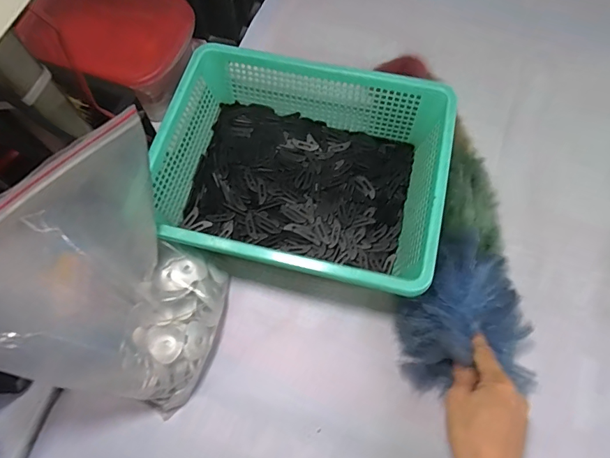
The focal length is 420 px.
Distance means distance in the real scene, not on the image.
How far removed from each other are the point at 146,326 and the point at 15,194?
0.193m

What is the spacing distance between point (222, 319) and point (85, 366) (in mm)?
143

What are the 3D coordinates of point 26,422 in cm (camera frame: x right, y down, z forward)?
(-28.8, 20.0, 43.8)

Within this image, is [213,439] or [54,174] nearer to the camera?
[54,174]

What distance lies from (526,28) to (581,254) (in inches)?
13.85

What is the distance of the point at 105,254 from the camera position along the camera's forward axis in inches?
14.34

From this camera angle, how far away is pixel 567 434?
1.336 feet

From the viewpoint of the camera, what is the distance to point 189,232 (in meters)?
0.399

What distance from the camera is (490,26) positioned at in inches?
24.63

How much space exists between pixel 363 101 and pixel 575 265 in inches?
11.94

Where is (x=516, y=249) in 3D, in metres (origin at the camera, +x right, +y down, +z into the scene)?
(0.245, 0.024, 0.490)

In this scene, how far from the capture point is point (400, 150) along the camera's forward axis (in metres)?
0.525

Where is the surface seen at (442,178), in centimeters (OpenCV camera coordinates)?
(13.4, -4.9, 41.4)

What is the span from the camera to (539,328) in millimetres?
451

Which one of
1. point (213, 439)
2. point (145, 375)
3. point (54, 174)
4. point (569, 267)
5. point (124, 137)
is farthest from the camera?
point (569, 267)

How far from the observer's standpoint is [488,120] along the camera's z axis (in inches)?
22.02

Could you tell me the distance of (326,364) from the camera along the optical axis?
0.440 m

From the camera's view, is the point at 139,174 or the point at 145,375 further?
the point at 145,375

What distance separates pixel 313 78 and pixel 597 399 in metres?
0.451

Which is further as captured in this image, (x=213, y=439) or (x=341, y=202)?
(x=341, y=202)

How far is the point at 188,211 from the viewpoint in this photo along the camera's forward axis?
48.9 cm

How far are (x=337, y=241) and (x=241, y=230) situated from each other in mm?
110

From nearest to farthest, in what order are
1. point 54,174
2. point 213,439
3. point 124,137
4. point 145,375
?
point 54,174 < point 124,137 < point 145,375 < point 213,439
